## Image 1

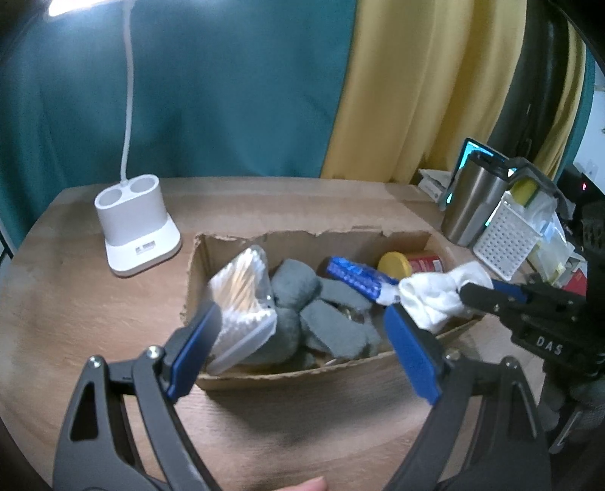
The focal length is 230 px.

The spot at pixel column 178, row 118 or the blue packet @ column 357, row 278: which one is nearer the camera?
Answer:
the blue packet @ column 357, row 278
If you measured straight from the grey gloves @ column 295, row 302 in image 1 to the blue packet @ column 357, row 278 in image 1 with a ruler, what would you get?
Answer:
around 5.6 cm
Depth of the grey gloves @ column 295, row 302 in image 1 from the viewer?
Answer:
around 17.9 cm
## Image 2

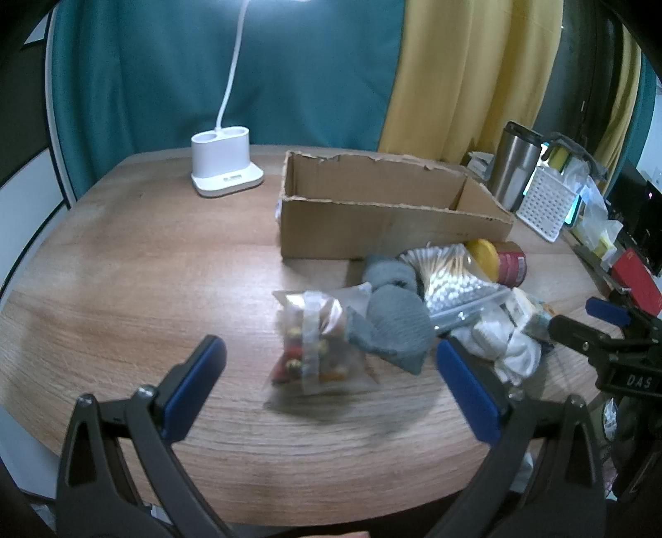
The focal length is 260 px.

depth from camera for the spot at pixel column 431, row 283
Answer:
around 19.6 cm
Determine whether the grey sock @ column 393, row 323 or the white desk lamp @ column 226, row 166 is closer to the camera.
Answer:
the grey sock
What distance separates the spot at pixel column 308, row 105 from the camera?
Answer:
around 43.4 cm
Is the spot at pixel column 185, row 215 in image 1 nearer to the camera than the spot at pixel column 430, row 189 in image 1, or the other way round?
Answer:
the spot at pixel column 185, row 215 in image 1
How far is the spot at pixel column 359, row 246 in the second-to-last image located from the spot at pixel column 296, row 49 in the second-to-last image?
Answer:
around 30.7 cm
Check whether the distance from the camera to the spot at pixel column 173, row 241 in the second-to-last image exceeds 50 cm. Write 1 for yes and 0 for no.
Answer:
0
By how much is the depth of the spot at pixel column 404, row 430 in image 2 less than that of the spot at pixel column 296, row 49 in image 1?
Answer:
11.8 cm
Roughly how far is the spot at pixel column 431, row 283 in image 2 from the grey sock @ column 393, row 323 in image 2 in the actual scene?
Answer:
around 6.1 cm
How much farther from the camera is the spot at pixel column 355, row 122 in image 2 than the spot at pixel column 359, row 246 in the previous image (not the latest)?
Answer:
24.4 cm
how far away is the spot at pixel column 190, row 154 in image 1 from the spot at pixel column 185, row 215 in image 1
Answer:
around 13.1 cm
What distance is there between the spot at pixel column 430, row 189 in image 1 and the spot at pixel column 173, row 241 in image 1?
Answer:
around 52.5 cm
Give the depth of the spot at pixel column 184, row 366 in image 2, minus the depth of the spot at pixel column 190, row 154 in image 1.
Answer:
-28.3 cm
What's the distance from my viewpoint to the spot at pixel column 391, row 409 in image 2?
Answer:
around 15.2 cm
